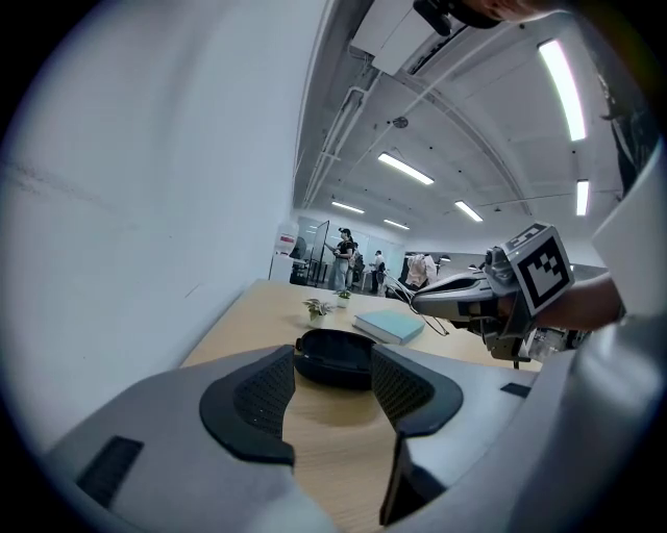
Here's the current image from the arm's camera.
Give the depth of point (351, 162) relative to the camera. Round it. 370 cm
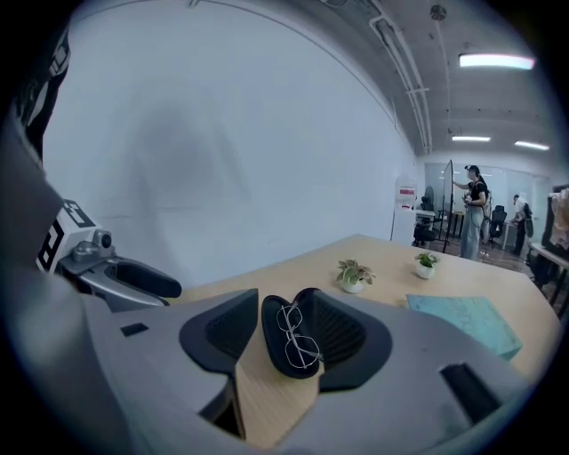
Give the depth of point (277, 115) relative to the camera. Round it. 47 cm
